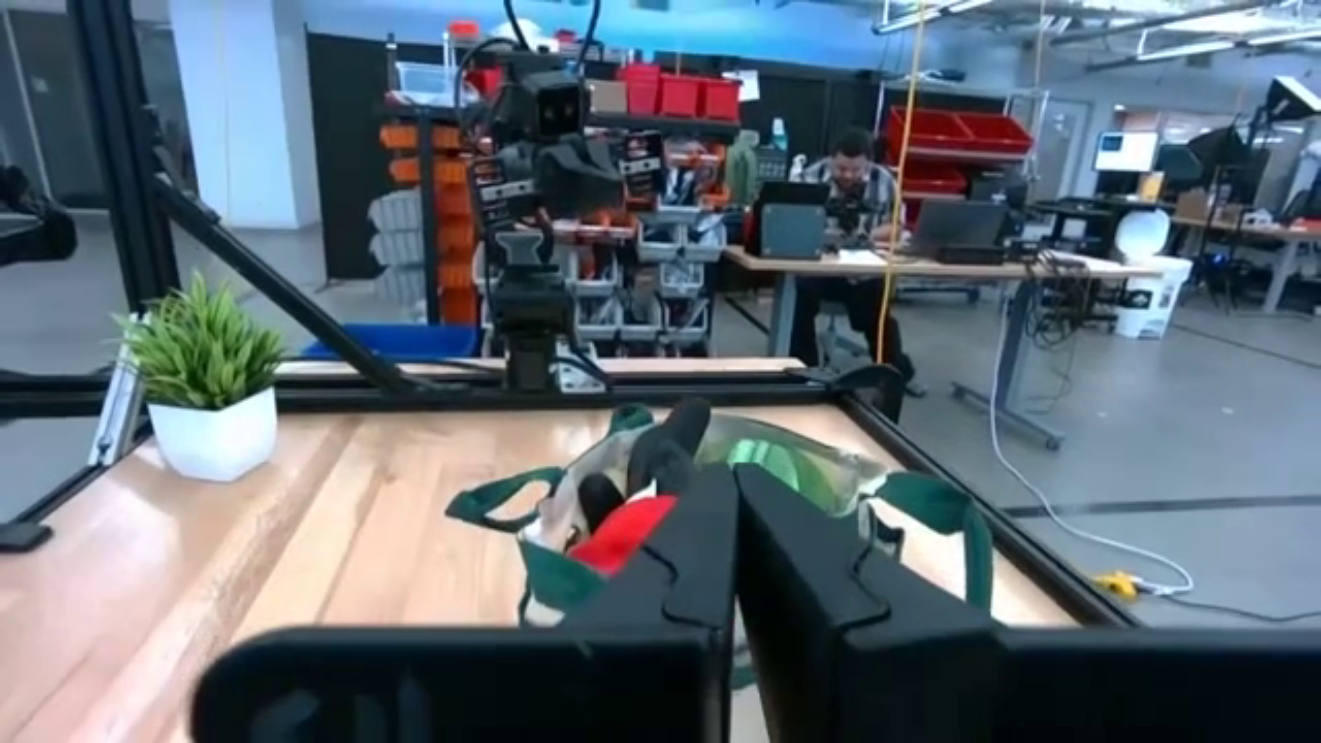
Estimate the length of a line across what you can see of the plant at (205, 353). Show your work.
True size: about 9.4 cm
Endpoints: (175, 292), (230, 402)
Size in pixels = sqrt((230 - 175)^2 + (402 - 292)^2) = 123 px
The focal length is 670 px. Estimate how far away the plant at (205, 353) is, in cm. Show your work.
Distance from the camera = focal length * true size / size in pixels = 670 * 9.4 / 123 = 51.2 cm
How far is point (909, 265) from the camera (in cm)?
245.3
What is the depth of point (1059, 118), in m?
5.17
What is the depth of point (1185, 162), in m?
4.77
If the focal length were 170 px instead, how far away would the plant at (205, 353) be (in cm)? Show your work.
Distance from the camera = focal length * true size / size in pixels = 170 * 9.4 / 123 = 13.0 cm
